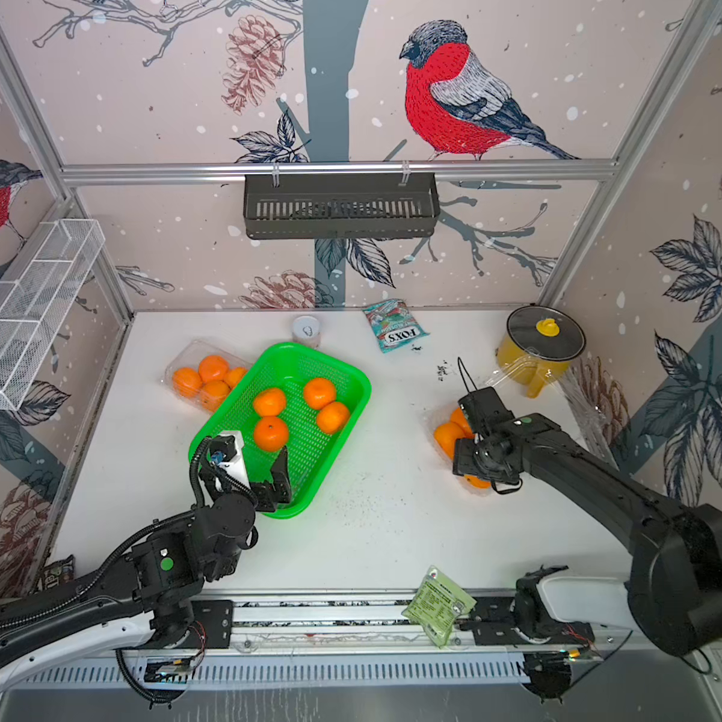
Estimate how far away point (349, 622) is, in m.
0.76
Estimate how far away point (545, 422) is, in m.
0.63
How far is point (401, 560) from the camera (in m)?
0.82
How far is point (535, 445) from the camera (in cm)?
58.9
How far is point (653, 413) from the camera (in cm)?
85.2
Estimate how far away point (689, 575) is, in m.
0.42
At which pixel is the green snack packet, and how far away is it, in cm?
(436, 607), 75.4 cm
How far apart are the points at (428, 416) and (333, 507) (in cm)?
27.8
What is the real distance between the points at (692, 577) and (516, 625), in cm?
40.1
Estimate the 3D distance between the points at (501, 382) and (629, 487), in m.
0.51
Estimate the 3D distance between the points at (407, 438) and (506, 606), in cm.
35.0
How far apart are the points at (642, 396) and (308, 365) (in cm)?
68.8
